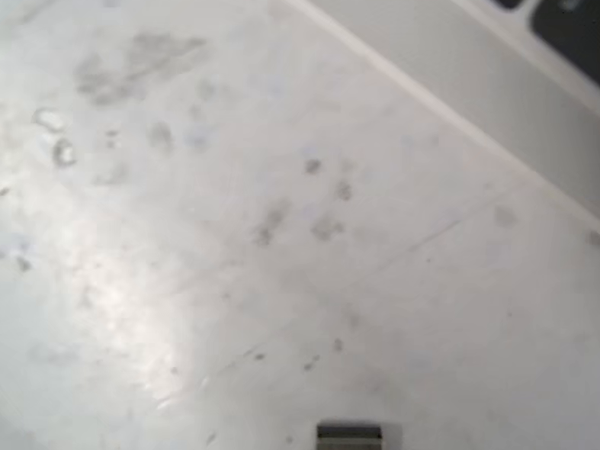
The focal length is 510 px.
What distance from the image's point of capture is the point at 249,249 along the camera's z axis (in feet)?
0.275

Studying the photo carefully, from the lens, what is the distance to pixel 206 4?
0.073 metres

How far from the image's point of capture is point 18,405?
93 mm

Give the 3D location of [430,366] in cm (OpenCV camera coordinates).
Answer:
(2.3, 2.3, 8.9)

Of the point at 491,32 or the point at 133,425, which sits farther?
the point at 133,425

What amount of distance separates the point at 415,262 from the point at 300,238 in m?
0.019

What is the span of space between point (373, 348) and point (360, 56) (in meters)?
0.045

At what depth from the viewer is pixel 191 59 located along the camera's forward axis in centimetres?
7.6

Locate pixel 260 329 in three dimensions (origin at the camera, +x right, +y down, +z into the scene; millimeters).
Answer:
(-6, 16, 88)

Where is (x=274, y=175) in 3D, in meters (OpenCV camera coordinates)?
(-0.004, -0.007, 0.080)

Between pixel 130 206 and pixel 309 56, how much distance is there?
3.5 cm

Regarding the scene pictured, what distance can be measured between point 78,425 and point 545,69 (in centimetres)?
9.3

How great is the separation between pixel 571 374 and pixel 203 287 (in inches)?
2.59

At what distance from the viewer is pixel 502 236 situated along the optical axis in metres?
0.081

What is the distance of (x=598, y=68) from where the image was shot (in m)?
0.068

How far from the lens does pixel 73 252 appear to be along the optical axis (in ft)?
0.279

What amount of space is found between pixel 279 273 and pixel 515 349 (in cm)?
4.3

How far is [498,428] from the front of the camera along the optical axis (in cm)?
9.1

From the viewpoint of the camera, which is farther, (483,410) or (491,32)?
(483,410)

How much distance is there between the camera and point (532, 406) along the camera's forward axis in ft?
0.295
